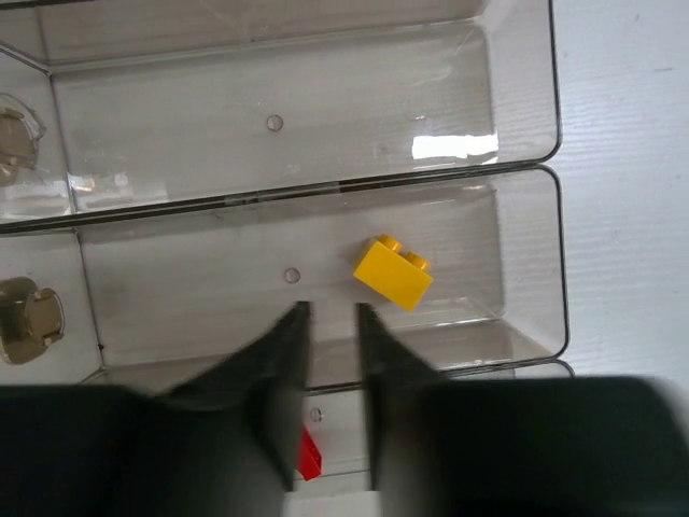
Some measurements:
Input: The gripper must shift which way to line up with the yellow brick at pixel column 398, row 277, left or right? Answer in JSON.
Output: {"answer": "right"}
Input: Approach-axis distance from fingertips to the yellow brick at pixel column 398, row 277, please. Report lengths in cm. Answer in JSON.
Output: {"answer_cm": 3.3}
